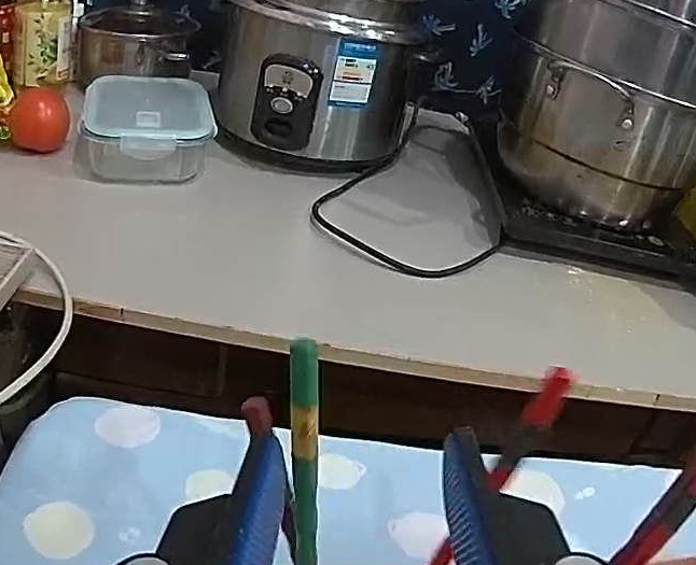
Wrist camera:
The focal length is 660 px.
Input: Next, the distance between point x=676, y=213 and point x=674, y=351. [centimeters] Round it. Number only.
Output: 24
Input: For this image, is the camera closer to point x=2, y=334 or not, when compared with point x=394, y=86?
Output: Yes
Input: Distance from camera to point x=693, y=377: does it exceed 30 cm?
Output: Yes
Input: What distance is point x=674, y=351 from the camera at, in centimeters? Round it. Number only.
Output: 62
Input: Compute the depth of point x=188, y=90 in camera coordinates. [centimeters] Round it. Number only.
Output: 77
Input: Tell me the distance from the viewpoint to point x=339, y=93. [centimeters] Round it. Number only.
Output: 72
